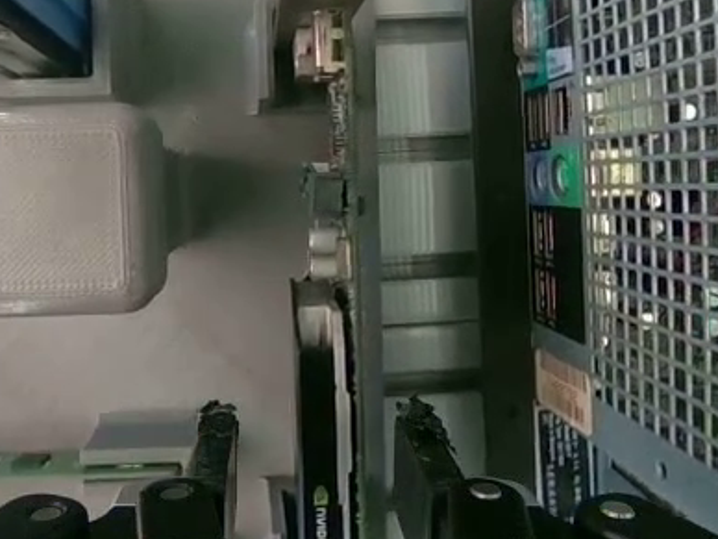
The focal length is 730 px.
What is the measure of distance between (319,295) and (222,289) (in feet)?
0.246

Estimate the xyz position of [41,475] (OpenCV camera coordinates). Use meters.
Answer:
(-0.094, 0.061, 0.211)

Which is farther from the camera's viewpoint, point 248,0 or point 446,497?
point 248,0

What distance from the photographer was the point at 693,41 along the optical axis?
14.8 centimetres

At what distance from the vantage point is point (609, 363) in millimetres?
190

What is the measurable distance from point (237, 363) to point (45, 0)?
130 millimetres

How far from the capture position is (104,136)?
0.093 m

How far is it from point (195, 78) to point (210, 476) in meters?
0.149

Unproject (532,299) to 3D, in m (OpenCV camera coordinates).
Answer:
(0.054, 0.009, 0.237)

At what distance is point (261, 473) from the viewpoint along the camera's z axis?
0.245 meters

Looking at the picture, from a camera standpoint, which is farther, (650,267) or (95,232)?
(650,267)

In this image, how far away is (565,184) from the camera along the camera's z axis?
8.27 inches

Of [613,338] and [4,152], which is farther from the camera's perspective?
[613,338]

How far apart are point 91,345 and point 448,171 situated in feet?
0.431

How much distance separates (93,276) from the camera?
0.094 meters

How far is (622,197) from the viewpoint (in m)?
0.177

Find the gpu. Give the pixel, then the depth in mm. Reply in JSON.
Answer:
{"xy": [330, 243], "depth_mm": 170}

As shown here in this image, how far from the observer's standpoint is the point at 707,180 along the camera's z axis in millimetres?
145
